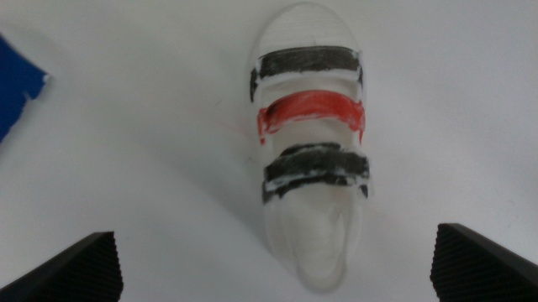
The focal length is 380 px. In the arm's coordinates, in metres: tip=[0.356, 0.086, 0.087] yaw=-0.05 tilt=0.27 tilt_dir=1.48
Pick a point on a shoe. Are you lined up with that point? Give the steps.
Shoe: at (310, 159)
Where the gripper would land: (281, 220)
Gap right in the picture: about 0.010 m
Gap up in the picture: about 0.028 m
Picture right, in the arm's axes = (cos(yaw), sin(yaw)) = (cos(-0.05), sin(-0.05)) = (0.999, -0.050)
Picture up, in the arm's axes = (-sin(yaw), cos(yaw)) = (0.050, 0.999)
Move = gap right * picture right + gap up * picture up = 0.010 * (0.999, -0.050) + 0.028 * (0.050, 0.999) = (0.011, 0.027) m
New position = tip + move = (0.356, 0.086) + (0.011, 0.027) = (0.367, 0.113) m
Length of the move = sqrt(0.011^2 + 0.027^2) = 0.029 m
Lined up (within 0.02 m)? 0.029 >= 0.02, so no
